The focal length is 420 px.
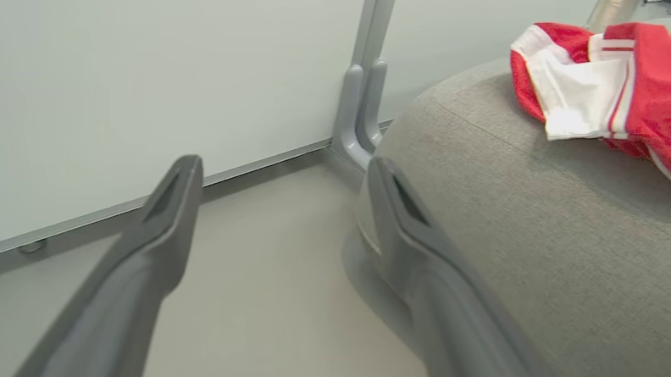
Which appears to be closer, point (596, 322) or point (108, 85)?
point (596, 322)

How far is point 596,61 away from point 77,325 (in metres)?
0.495

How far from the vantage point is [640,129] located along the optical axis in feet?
1.154

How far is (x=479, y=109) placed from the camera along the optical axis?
18.60 inches

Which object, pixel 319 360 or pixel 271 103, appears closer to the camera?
pixel 319 360

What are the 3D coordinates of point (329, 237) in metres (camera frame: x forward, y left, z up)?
(0.736, 0.010, -0.083)

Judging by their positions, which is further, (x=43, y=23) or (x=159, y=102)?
(x=159, y=102)

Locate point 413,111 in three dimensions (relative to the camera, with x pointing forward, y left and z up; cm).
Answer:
(51.6, -9.4, 9.6)

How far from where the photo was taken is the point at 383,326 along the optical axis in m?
0.626

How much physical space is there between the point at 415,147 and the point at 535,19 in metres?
0.861

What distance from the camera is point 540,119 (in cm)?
44.1

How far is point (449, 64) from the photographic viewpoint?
97.5 cm

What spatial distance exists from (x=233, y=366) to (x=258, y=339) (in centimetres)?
4.9

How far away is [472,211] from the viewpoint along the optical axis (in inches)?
17.87

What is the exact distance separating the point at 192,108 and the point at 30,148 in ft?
0.706

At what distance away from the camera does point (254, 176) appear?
81.8 cm

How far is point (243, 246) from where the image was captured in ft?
2.215
